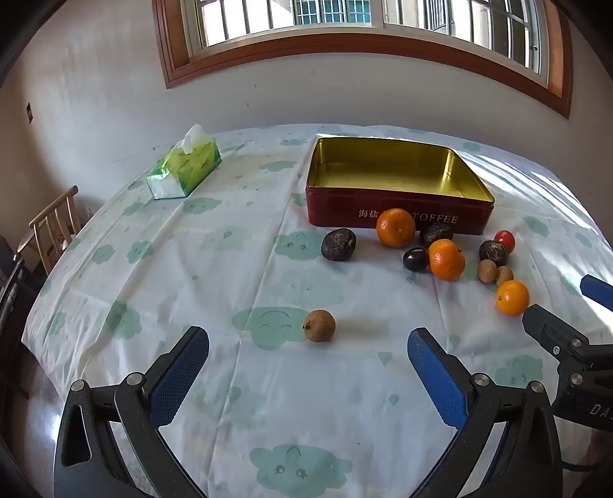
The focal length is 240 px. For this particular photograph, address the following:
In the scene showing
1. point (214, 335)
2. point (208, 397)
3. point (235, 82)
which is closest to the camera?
point (208, 397)

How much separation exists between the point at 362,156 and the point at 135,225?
1.349 feet

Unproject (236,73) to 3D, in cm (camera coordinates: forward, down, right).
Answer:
(57.3, -61.3, -23.5)

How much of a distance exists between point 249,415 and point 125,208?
0.474 metres

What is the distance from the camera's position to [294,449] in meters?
0.122

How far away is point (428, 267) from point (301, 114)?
0.667 m

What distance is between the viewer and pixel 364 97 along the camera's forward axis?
582 mm

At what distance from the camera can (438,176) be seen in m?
0.347

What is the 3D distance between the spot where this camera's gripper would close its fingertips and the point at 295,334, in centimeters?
6.2

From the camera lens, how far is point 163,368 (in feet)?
0.226

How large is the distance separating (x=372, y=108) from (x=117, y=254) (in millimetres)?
748

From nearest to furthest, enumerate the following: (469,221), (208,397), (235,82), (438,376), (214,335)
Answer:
(438,376)
(208,397)
(214,335)
(469,221)
(235,82)

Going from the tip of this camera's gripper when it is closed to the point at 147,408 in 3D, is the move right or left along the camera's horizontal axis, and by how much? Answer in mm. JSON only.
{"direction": "left", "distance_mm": 53}

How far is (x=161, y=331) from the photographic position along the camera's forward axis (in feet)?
0.627

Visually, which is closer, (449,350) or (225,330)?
(449,350)

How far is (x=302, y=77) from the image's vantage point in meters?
0.568

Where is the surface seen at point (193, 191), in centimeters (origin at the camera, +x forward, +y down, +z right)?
(36.5, -11.8, -20.0)

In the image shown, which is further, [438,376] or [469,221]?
[469,221]

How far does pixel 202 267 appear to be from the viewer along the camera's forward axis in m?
0.245

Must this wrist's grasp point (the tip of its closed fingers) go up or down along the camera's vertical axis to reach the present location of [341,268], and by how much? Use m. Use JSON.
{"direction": "up", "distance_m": 0.026}

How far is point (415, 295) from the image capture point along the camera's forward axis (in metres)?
0.199

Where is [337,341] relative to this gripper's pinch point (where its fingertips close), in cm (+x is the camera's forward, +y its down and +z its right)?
(4.7, 3.1, 2.4)

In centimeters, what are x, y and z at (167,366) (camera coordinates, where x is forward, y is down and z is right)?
(7.1, 4.0, -5.3)

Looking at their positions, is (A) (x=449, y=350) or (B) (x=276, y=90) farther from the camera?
(B) (x=276, y=90)

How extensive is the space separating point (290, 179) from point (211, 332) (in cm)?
26.1

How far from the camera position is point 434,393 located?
0.074 metres

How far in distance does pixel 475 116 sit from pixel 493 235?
1.918 feet
